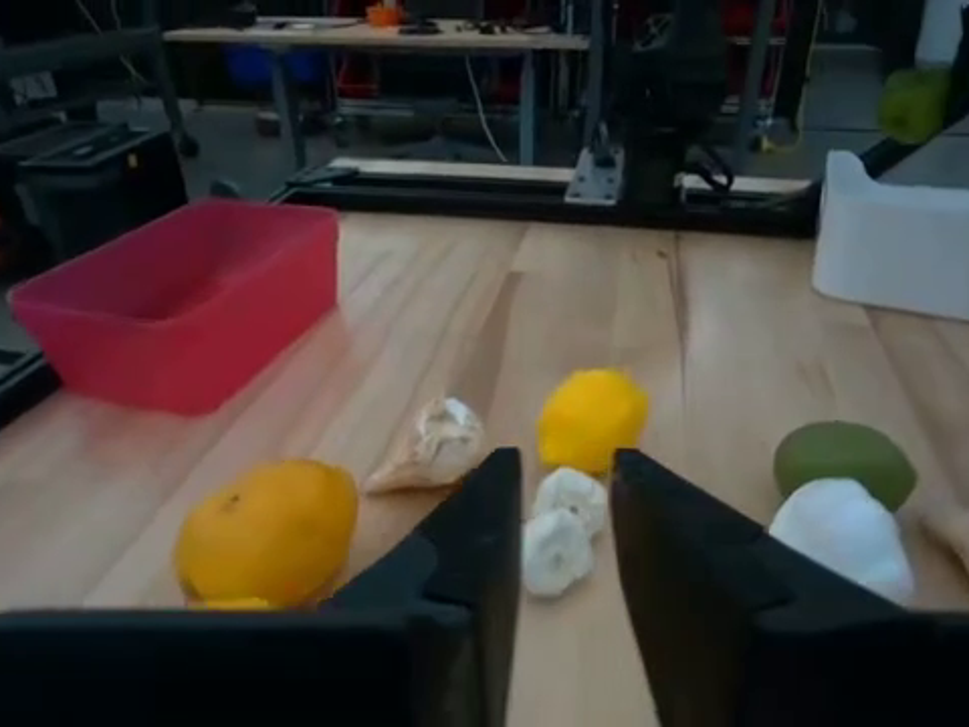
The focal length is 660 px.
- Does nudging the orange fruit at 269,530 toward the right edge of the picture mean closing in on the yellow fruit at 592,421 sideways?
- yes
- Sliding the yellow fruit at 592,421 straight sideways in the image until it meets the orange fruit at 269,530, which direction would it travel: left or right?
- left
